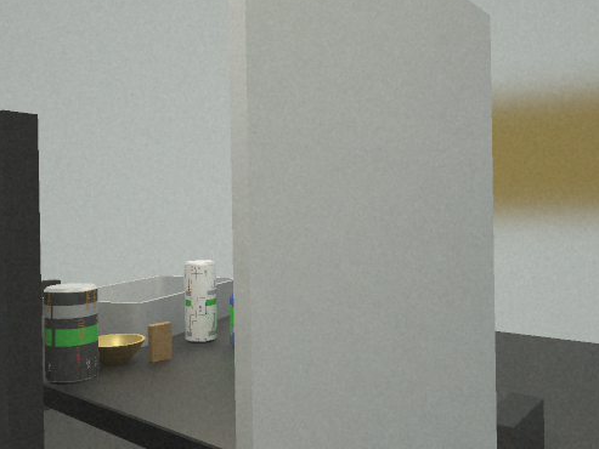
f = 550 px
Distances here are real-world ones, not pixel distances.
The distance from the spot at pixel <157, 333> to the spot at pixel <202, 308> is 119 mm.
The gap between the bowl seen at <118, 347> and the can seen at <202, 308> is 99 mm.
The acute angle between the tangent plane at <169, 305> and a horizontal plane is 90 deg.
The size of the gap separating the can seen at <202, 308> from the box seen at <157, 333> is 85 mm.
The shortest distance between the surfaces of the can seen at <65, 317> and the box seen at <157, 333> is 77 mm.
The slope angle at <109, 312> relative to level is 90 deg.
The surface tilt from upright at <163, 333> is 0 deg.
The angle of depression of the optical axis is 1 deg.
